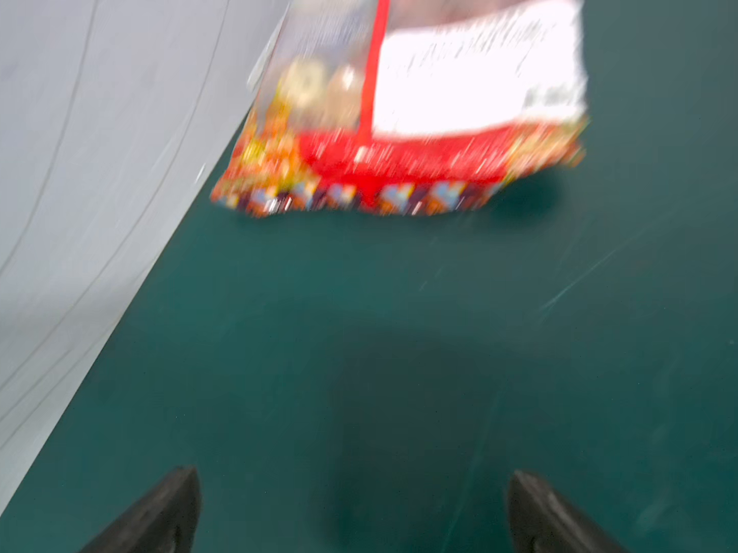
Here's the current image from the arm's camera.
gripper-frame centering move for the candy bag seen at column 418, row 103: 31 mm to the right, 92 mm up
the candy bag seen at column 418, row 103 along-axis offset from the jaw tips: 129 mm
